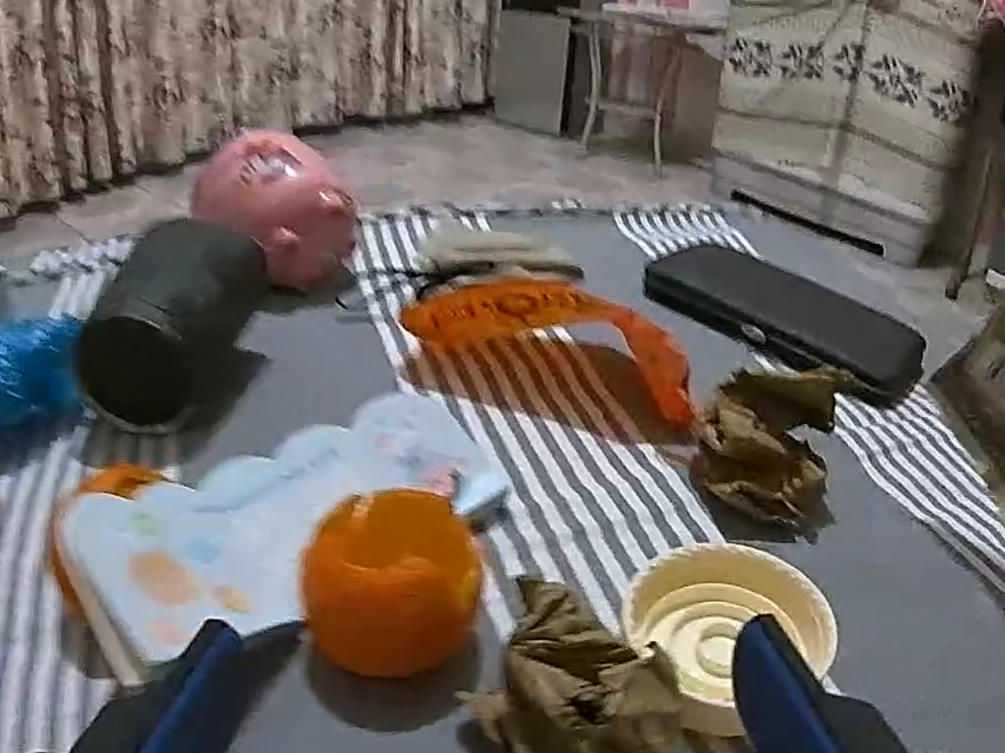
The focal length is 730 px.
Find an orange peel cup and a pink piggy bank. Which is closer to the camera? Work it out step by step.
Orange peel cup: pixel (393, 580), depth ≈ 16.6 cm
Pink piggy bank: pixel (275, 209), depth ≈ 33.4 cm
Compare the depths: 16.6 < 33.4
Closer: orange peel cup
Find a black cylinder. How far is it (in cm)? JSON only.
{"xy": [169, 338], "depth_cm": 23.6}
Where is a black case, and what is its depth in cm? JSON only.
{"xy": [782, 321], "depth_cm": 34.0}
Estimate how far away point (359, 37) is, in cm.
240.1
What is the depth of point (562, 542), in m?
0.231
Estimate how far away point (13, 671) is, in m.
0.170
